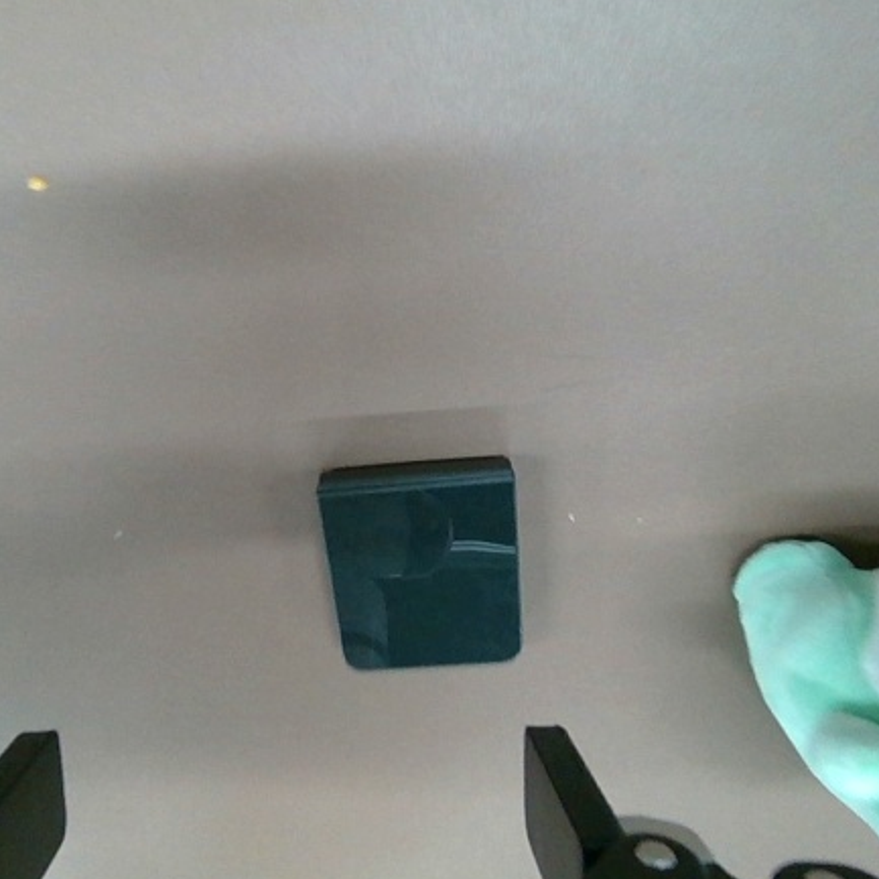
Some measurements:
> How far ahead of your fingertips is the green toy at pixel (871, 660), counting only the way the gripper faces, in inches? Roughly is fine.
3
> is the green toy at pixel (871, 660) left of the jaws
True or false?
False.
